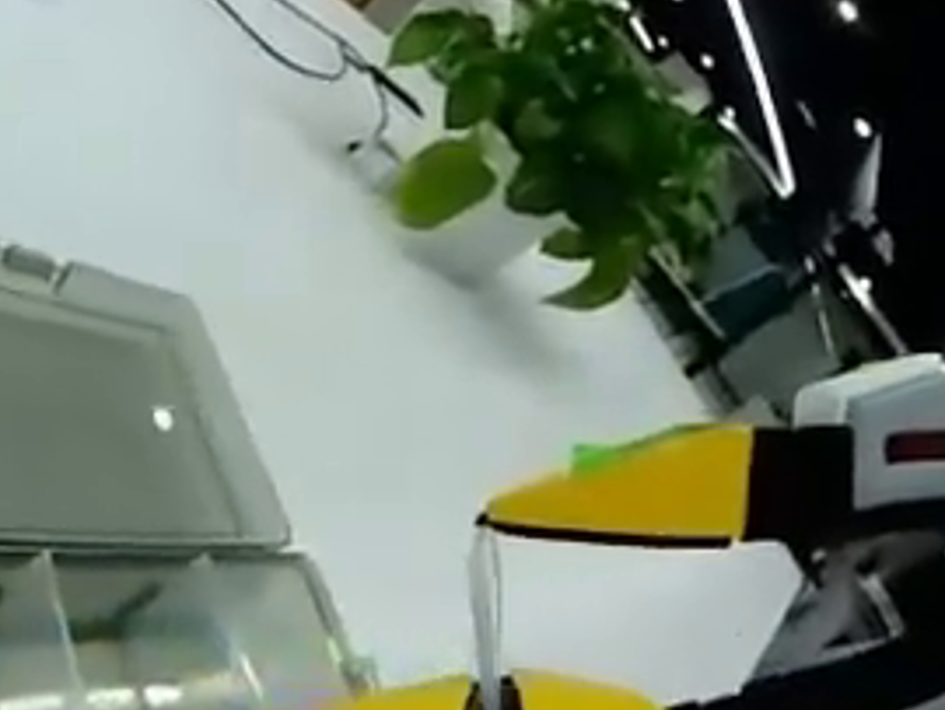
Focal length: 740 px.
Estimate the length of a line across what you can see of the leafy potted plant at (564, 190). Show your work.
Real size ≈ 28.1 cm
Opposite edges: (513, 17), (598, 306)
Size in pixels = √((598 - 513)² + (306 - 17)²) = 301 px
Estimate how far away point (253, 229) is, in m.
0.44
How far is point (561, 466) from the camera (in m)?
0.65
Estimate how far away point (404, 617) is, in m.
0.33
